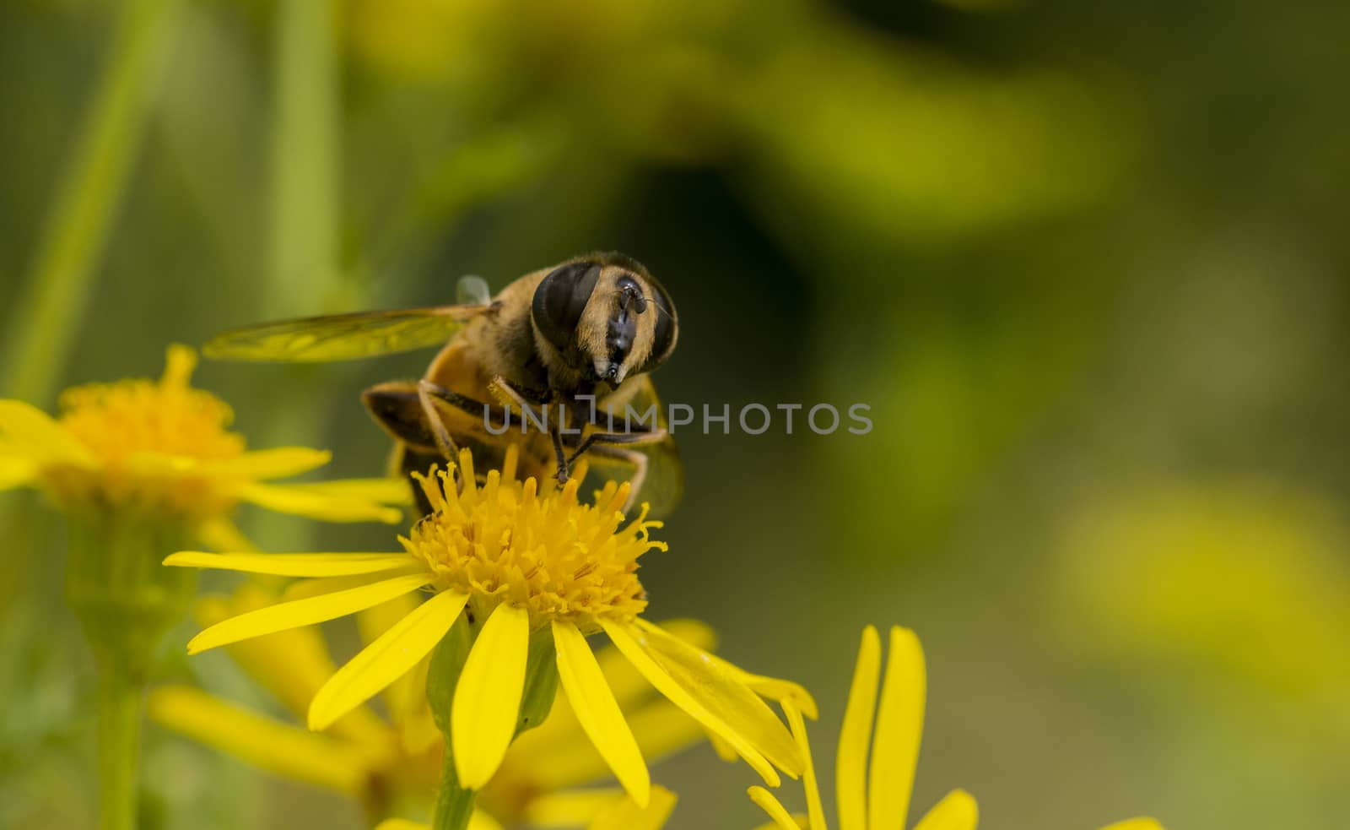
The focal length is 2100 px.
(1) How far from the camera would you say point 130,645 is, in cm? No need to be exact.
Solution: Roughly 7 cm from the viewpoint.
(2) How far from the camera would you say the yellow flower at 510,603 is, in cm? No need to be exact.
Solution: Roughly 6 cm from the viewpoint.
(3) How far from the camera would you say point 286,183 is, in cm? No need to be exact.
Solution: Roughly 9 cm from the viewpoint.
(4) How far from the camera would you say point 295,111 is, in cm? No need to be exact.
Solution: Roughly 9 cm from the viewpoint.
(5) How far from the camera would you say point 152,611 is, in cm? No need to be exact.
Solution: Roughly 7 cm from the viewpoint.
